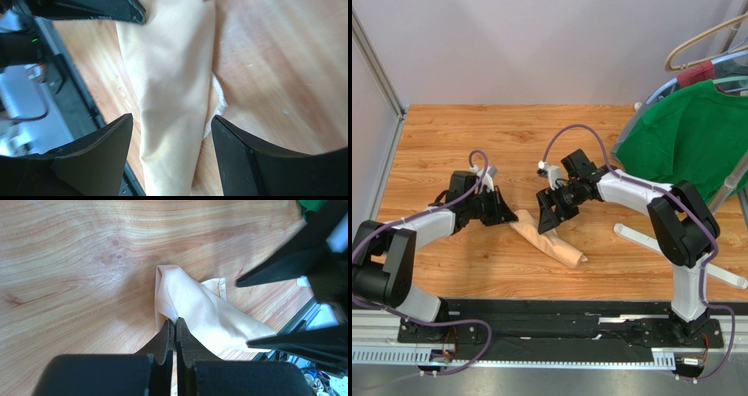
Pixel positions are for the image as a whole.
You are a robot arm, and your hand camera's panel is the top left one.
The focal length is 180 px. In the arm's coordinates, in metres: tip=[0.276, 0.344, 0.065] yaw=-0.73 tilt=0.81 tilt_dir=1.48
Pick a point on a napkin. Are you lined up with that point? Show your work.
Napkin: at (171, 81)
Going straight down, the gripper lands at: (189, 106)
Error right in the picture ≈ -0.015 m
Error up in the picture ≈ 0.026 m
Picture right, in the arm's axes = (cos(yaw), sin(yaw)) = (cos(-0.73), sin(-0.73)) = (0.745, -0.667)
Picture up, in the arm's axes = (-sin(yaw), cos(yaw)) = (0.667, 0.745)
Move = error right × picture right + error up × picture up = -0.015 × (0.745, -0.667) + 0.026 × (0.667, 0.745) = (0.006, 0.029) m
Target = tip + move = (0.276, 0.344) + (0.006, 0.029) = (0.282, 0.373) m
Length of the move = √(0.006² + 0.029²) = 0.030 m
Lined up (within 0.02 m)? 0.030 ≥ 0.02, so no
